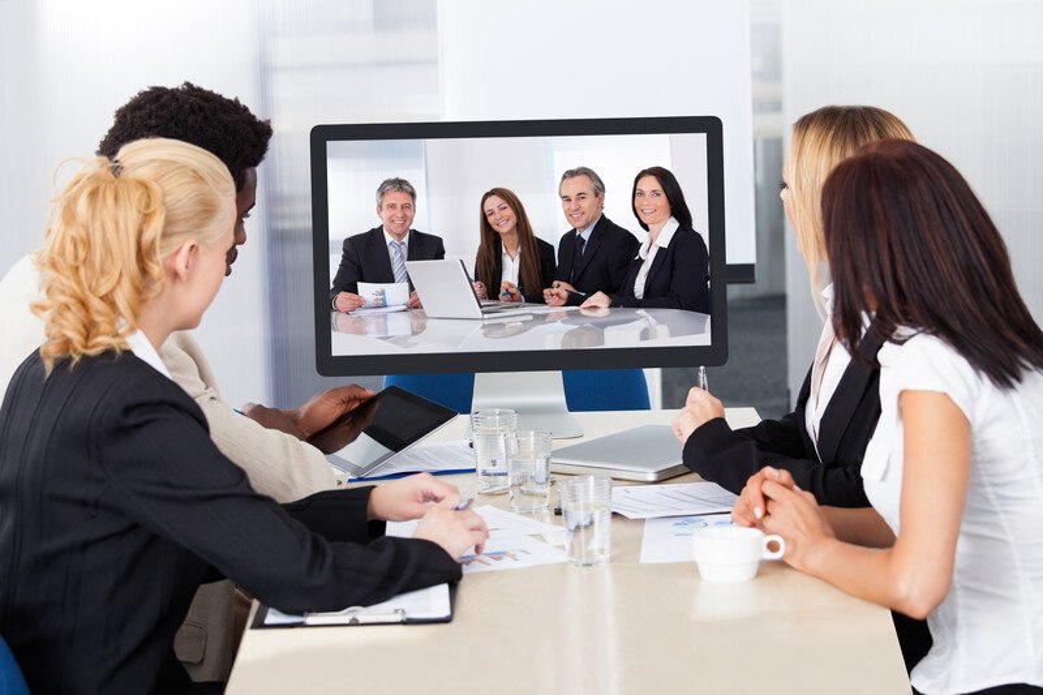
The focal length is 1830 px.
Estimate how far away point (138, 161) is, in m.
2.187
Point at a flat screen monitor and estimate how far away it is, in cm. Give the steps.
Pixel: (459, 237)
Opposite edges: (314, 245), (721, 241)
Size in pixels = √((721 - 314)² + (245 - 241)²) = 407 px
Physical size ≈ 63.0 cm
Depth = focal length × physical size / size in pixels = 1830 × 63.0 / 407 = 283.3 cm
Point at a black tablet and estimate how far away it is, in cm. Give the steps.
Pixel: (380, 430)
Opposite edges: (325, 453), (443, 406)
Size in pixels = √((443 - 325)² + (453 - 406)²) = 127 px
Physical size ≈ 20.0 cm
Depth = focal length × physical size / size in pixels = 1830 × 20.0 / 127 = 288.2 cm
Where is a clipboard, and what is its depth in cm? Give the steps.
Pixel: (370, 616)
Opposite edges: (250, 623), (454, 600)
Size in pixels = √((454 - 250)² + (623 - 600)²) = 205 px
Physical size ≈ 23.9 cm
Depth = focal length × physical size / size in pixels = 1830 × 23.9 / 205 = 213.4 cm
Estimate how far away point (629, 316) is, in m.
2.864
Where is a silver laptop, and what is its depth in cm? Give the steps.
Pixel: (625, 455)
Opposite edges: (550, 460), (679, 451)
Size in pixels = √((679 - 550)² + (460 - 451)²) = 129 px
Physical size ≈ 19.7 cm
Depth = focal length × physical size / size in pixels = 1830 × 19.7 / 129 = 279.5 cm
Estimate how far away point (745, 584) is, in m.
2.214
